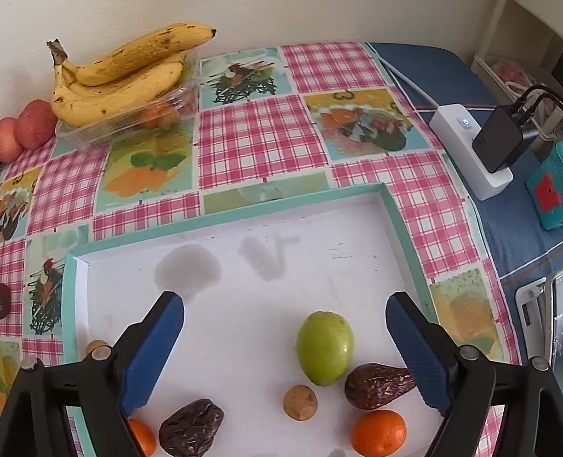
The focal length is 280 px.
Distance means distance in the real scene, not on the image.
distance from the point at (248, 272) to the point at (351, 386) is roughly 12.0 centimeters
The estimated distance from the point at (182, 58) to the point at (125, 10) is 14.8 centimeters.
Looking through the camera, the point at (351, 386) is about 16.7 centimeters away.
The point at (508, 87) is at a depth of 32.9 centimeters.
